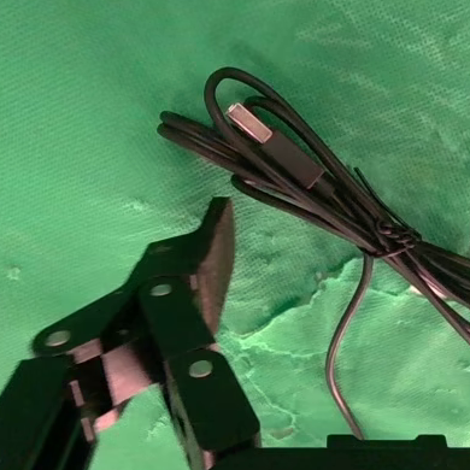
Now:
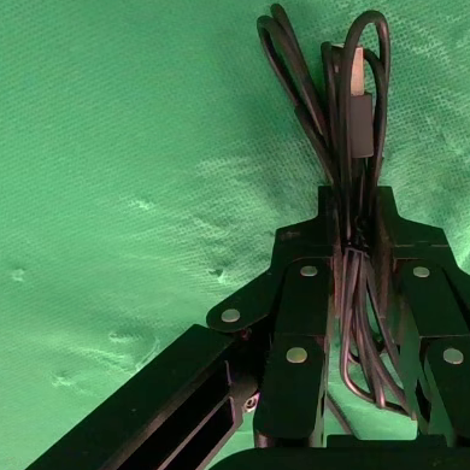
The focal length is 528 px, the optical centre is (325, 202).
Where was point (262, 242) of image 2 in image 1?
[257, 241]
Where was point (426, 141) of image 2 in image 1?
[421, 140]
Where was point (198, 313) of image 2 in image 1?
hidden
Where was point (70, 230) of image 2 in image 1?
[66, 229]
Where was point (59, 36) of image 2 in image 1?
[53, 35]
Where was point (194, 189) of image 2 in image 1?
[190, 188]
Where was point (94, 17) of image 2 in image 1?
[88, 15]
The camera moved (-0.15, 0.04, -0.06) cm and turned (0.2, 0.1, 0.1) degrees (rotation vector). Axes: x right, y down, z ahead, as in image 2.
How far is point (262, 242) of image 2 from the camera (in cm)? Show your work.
In image 1: (257, 241)
Lens distortion: small
Corrected for the turn = (257, 241) rotated by (-0.2, -0.1, -0.1) degrees = (256, 243)
Disparity in x = 256 - 262 = -6 px, too small to triangulate
Depth ~ 16.1 cm
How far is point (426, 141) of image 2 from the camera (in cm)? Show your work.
In image 1: (421, 140)
Lens distortion: small
Corrected for the turn = (421, 140) rotated by (-0.2, -0.1, -0.1) degrees = (420, 142)
Disparity in x = 420 - 426 = -6 px, too small to triangulate
Depth ~ 14.6 cm
